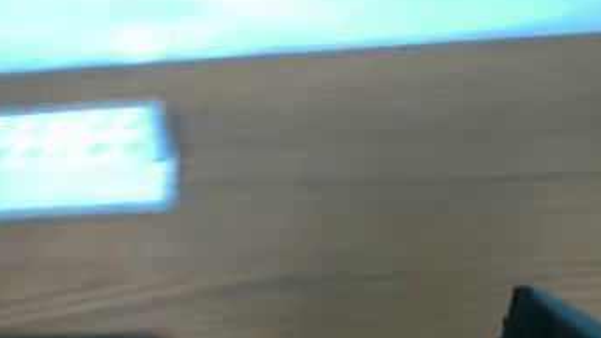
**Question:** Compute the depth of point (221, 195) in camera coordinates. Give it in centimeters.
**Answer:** about 54.5 cm

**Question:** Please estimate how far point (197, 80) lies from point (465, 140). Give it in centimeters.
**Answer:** about 28.5 cm

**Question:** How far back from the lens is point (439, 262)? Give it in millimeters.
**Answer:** about 515 mm

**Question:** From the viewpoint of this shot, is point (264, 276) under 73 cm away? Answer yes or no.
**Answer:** yes

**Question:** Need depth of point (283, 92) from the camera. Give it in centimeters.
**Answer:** about 61.9 cm

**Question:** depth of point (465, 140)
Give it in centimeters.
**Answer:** about 58.9 cm

